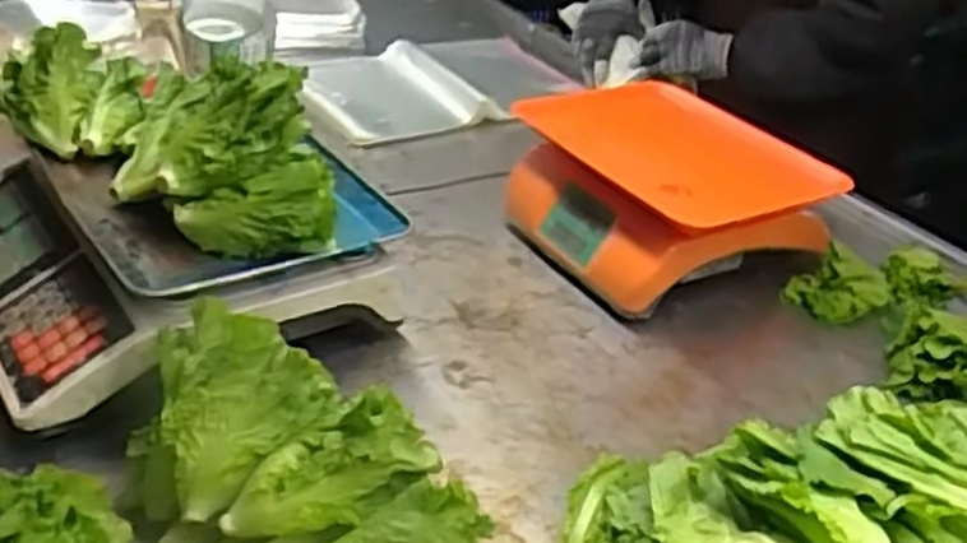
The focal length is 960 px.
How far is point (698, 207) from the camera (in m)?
0.951
